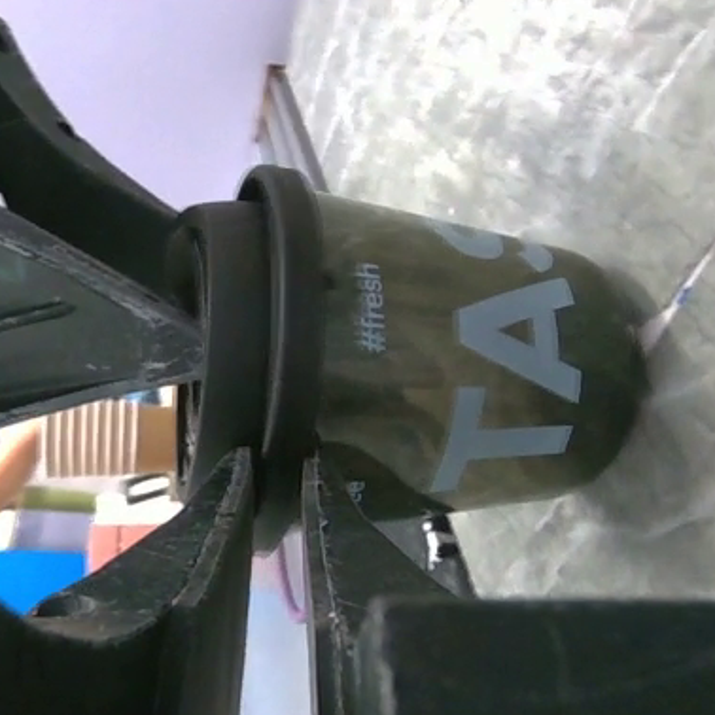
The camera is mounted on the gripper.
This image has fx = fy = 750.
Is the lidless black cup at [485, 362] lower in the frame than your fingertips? No.
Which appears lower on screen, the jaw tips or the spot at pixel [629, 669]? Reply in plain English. In the image, the spot at pixel [629, 669] appears lower than the jaw tips.
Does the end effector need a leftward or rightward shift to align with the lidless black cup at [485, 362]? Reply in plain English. I'd say right.
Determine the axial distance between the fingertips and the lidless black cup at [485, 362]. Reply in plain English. Roughly 2.2 cm ahead of the tips.
